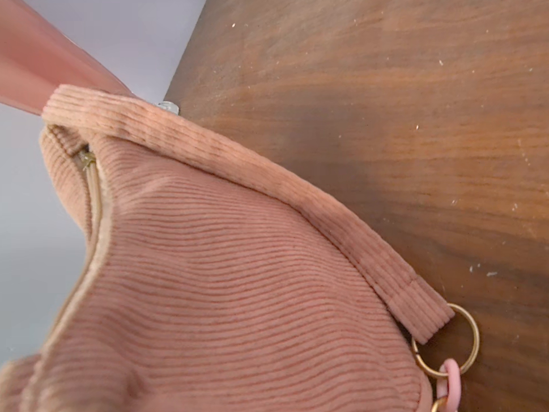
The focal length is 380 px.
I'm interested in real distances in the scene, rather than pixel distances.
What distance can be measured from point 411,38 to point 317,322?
0.217 meters

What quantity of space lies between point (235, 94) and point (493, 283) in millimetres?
415

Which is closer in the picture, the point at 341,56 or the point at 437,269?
the point at 437,269

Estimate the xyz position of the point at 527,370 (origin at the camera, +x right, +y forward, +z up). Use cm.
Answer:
(10.1, 12.7, -6.2)

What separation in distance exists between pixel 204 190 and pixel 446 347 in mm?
135

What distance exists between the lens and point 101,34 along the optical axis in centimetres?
71.9

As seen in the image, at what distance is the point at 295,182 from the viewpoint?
20.9 cm

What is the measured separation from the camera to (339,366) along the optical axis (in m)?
0.146

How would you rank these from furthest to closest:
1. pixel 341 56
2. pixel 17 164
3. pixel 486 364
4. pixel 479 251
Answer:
pixel 17 164, pixel 341 56, pixel 479 251, pixel 486 364

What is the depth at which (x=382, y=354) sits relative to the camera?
0.515 ft

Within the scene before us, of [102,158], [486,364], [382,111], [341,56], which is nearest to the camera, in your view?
[486,364]

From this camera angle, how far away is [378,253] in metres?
0.193

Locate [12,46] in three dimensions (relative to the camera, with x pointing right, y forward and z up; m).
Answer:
(-0.269, 0.549, 0.157)

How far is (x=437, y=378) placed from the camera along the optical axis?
0.157 metres

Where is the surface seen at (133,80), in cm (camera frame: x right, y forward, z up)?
(-21.0, 74.2, 18.3)

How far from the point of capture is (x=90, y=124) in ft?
0.750

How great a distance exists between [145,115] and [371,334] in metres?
0.149

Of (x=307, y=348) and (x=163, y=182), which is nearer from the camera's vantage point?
(x=307, y=348)

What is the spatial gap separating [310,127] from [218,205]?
0.570 ft

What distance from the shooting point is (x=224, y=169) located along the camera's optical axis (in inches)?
8.26

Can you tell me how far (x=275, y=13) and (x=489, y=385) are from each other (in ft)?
1.549

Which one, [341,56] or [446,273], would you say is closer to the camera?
[446,273]

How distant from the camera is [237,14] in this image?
2.067ft
